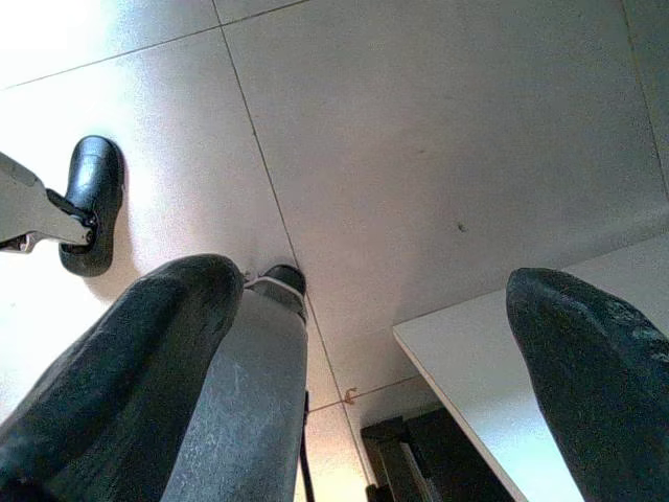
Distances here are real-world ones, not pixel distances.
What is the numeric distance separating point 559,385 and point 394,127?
568 millimetres

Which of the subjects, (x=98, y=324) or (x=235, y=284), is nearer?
(x=98, y=324)

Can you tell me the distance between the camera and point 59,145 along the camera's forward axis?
1.917ft

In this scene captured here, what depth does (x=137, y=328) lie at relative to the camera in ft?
0.21

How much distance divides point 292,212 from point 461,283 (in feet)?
0.92

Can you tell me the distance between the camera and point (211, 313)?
8.5 centimetres

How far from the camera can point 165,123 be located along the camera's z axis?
58.9cm

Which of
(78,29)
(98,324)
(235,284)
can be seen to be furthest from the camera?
(78,29)

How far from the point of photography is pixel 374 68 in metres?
0.59

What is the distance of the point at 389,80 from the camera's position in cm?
59.7

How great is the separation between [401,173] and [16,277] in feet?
1.87

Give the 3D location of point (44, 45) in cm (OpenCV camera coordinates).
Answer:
(-38.3, -26.5, 55.9)

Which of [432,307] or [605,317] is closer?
[605,317]

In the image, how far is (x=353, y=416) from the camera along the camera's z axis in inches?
27.18

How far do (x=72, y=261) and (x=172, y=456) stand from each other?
59.9cm

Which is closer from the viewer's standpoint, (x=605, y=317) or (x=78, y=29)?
(x=605, y=317)

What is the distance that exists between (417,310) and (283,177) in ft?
0.95

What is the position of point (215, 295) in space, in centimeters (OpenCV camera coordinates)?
(-2.4, 1.0, 8.7)

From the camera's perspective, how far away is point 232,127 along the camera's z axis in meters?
0.59

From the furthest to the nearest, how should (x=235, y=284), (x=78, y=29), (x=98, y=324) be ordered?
(x=78, y=29) → (x=235, y=284) → (x=98, y=324)

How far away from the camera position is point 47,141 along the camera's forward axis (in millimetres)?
581

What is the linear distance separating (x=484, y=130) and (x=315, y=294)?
1.146 feet

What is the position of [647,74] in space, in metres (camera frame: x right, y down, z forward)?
(0.463, -0.254, 0.627)
